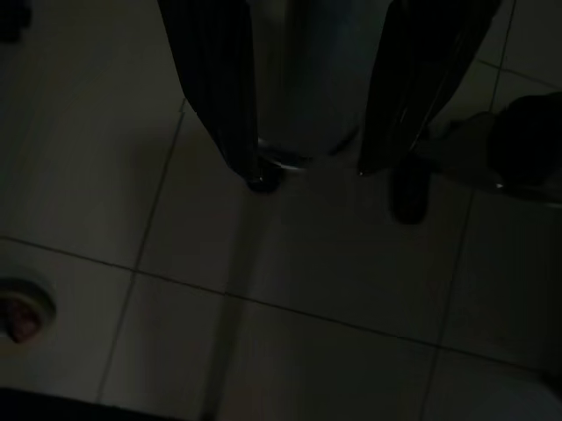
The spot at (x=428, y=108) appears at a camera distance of 77 mm.
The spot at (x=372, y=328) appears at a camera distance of 660 mm.
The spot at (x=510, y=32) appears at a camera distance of 730 mm.
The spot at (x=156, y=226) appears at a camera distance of 628 mm.
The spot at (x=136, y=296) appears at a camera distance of 615 mm.
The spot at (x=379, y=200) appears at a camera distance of 671 mm.
